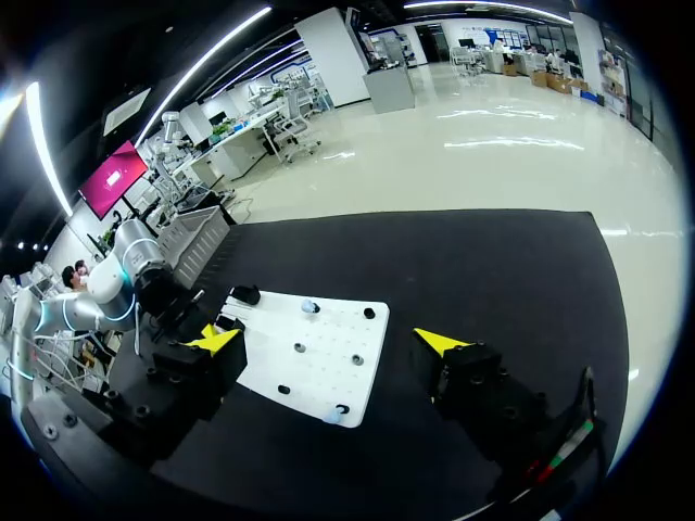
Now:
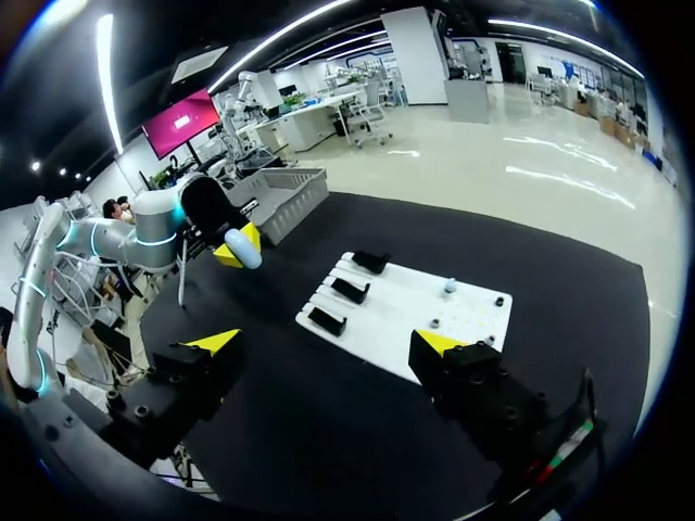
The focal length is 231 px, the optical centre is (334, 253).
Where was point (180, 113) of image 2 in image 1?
[110, 170]
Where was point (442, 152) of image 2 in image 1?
[371, 147]
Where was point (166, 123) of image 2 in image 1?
[99, 183]
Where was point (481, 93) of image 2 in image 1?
[402, 80]
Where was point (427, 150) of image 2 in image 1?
[358, 148]
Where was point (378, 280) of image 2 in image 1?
[255, 310]
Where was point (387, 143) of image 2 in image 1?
[316, 152]
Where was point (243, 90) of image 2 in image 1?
[168, 131]
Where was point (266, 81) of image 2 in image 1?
[195, 114]
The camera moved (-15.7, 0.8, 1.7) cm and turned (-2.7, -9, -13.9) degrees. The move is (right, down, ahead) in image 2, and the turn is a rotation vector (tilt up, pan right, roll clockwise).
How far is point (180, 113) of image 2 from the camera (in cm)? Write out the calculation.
Match in image 1: (110, 170)
Lens distortion: too large to triangulate
Estimated depth ≈ 121.6 cm
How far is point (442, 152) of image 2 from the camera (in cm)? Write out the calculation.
Match in image 1: (371, 147)
Lens distortion: too large to triangulate
Estimated depth ≈ 227.4 cm
